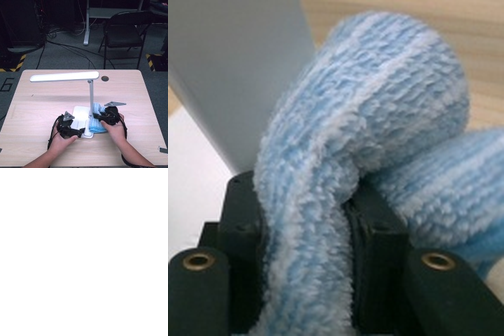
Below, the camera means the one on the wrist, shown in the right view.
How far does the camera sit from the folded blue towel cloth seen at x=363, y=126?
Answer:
approx. 8.0 cm
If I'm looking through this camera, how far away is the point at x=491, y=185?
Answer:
approx. 8.4 cm
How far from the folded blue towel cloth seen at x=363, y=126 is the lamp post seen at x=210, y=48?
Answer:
approx. 3.6 cm
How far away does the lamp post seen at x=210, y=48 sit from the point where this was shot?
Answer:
approx. 7.7 cm
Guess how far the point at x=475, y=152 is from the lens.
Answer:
approx. 8.7 cm
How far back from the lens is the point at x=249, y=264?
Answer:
approx. 7.1 cm
